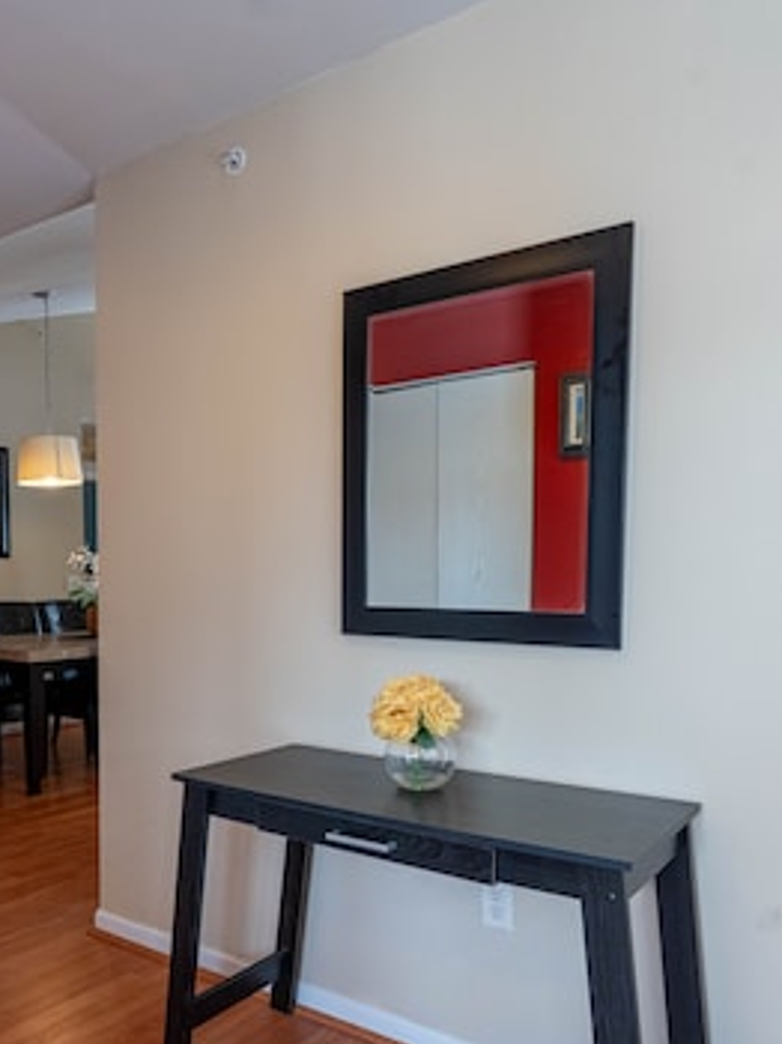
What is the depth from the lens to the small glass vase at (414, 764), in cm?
186.5
